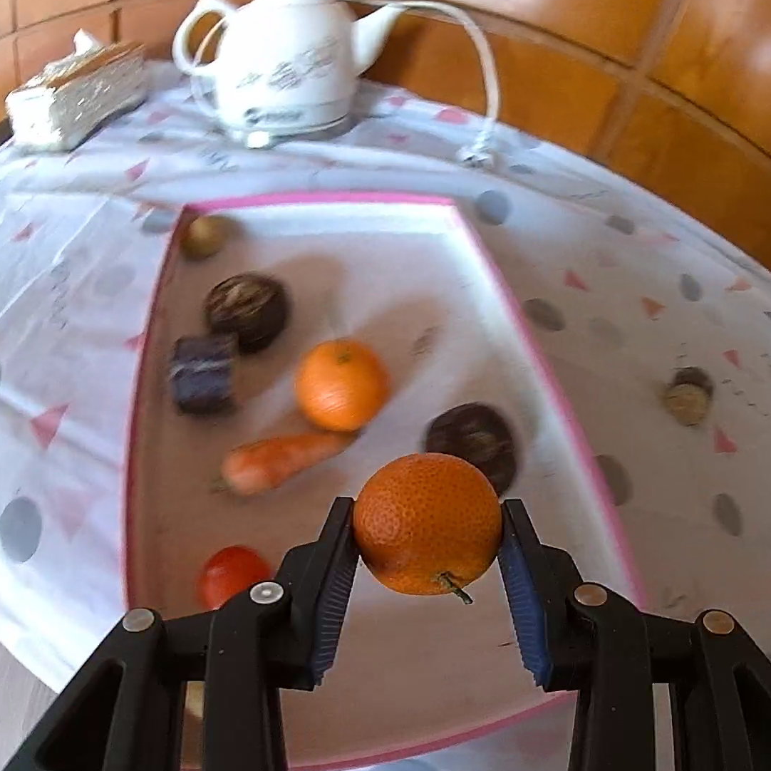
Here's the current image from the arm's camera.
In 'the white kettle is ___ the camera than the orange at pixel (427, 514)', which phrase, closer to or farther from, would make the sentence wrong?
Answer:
closer to
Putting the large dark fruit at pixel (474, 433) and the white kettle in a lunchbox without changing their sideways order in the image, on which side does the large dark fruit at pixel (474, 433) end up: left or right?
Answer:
right
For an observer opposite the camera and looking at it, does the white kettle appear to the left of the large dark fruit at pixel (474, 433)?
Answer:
no
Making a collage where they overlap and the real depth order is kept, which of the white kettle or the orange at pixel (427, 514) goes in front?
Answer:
the orange
